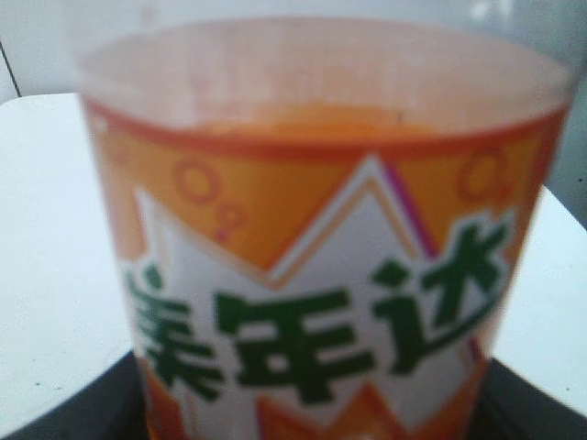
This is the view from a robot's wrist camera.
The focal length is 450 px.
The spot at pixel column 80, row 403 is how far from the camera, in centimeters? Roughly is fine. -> About 7 centimeters.
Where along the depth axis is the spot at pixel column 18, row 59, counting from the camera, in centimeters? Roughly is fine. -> About 60 centimeters.
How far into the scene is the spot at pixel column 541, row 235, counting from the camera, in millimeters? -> About 288 millimeters.
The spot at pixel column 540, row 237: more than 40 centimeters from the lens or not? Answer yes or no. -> No.
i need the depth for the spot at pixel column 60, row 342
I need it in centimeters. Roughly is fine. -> About 23 centimeters.
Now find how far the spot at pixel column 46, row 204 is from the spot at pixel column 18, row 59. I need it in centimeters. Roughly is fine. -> About 36 centimeters.
